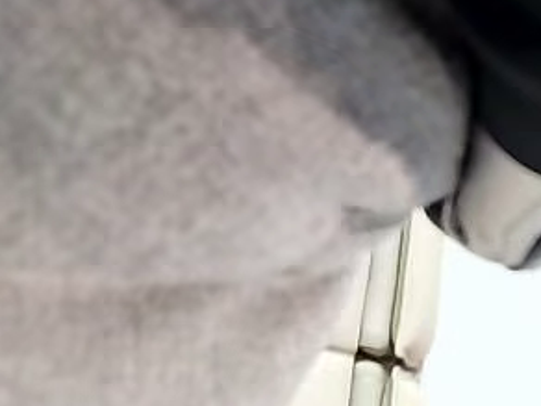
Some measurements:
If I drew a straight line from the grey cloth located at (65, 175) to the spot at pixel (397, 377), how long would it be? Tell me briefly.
I get 92.5 centimeters.
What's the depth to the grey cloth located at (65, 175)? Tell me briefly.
About 6.9 centimeters.
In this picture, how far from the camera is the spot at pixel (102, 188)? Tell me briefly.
About 7.0 centimeters.
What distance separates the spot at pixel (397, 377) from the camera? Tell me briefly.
Approximately 91.9 centimeters.
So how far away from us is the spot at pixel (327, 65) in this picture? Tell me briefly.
Estimated at 7.1 centimeters.
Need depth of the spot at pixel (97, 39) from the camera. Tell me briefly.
It's about 6.4 centimeters away.
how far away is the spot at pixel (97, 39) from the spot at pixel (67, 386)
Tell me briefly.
It comes to 4.6 centimeters.
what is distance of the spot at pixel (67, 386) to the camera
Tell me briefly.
That's 8.2 centimeters.
